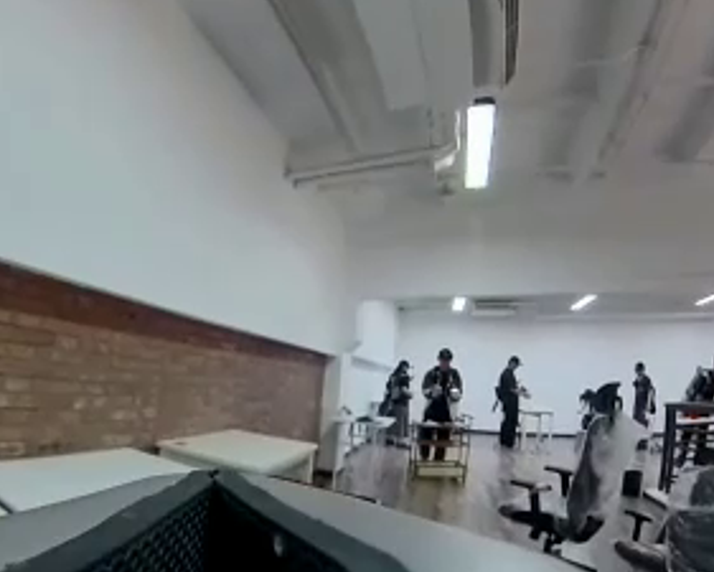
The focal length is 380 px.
(1) Which of these is closer to the viewer: the surface at (351, 169) or the surface at (186, 123)? Answer in JSON.
Solution: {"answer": "surface at (186, 123)"}
(2) please estimate depth for the surface at (539, 128)
In cm, please. Answer in JSON.
Solution: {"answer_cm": 344}
(3) Is the surface at (120, 44) farther from the camera than the surface at (435, 237), or is it the other way around? Answer in JSON.
Solution: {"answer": "surface at (435, 237)"}
(4) Taking depth into account, what's the distance between the surface at (539, 128) and the surface at (351, 169)? In cm, please. Answer in JSON.
Solution: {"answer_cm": 182}
(5) How far away from the viewer does the surface at (120, 471) sit? In cm, please. Answer in JSON.
Solution: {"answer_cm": 108}
